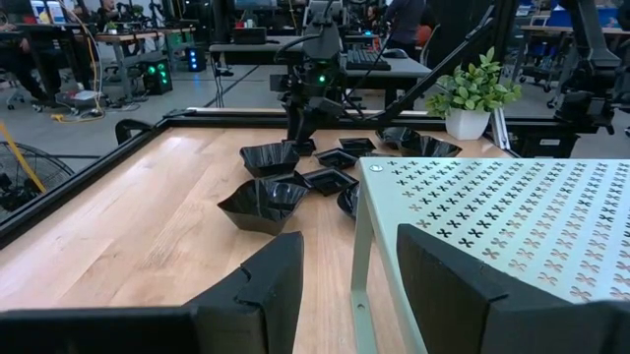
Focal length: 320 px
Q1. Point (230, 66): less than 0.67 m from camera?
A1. nope

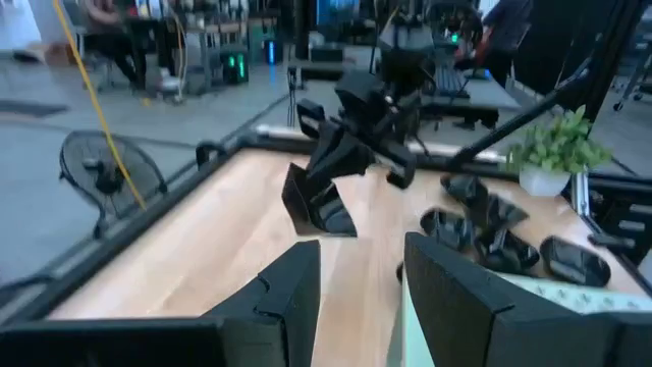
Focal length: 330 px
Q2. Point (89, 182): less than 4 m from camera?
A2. yep

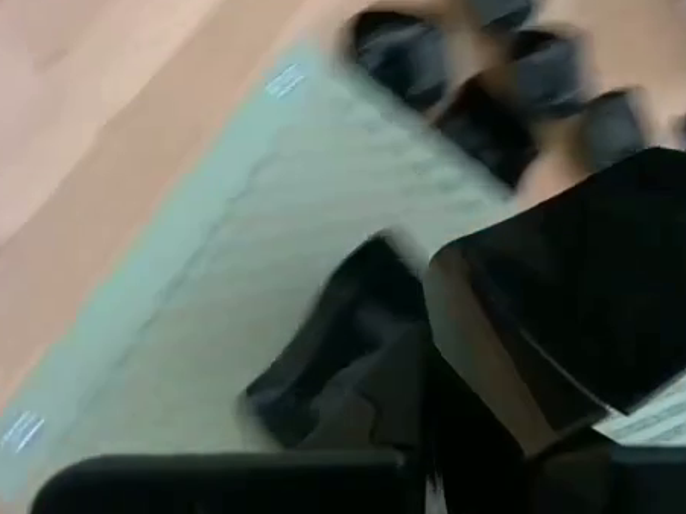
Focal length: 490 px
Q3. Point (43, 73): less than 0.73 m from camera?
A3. yep

